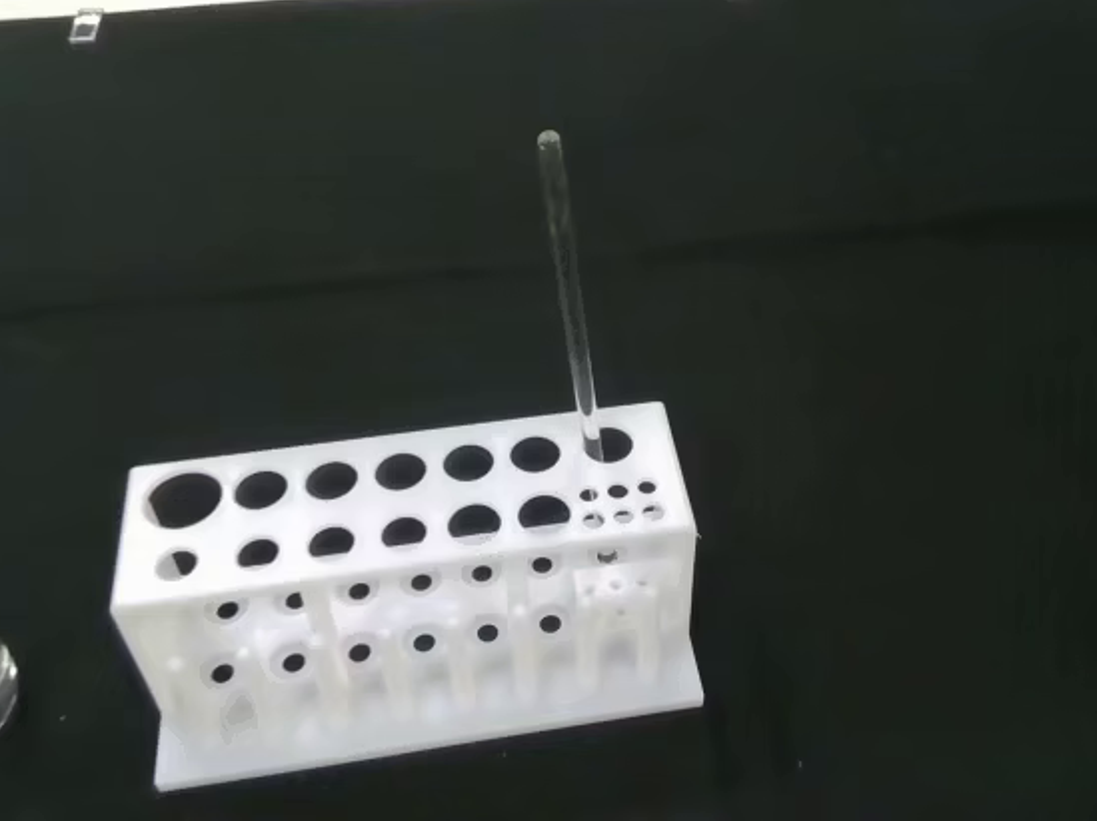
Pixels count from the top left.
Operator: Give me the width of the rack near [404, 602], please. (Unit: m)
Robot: 0.132 meters.
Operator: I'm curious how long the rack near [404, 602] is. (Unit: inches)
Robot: 9.0 inches.
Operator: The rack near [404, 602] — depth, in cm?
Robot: 50.8 centimeters.
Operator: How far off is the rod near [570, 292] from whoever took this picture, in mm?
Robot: 459 millimeters.
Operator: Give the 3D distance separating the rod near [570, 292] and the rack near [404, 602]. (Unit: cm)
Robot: 15.3 centimeters.
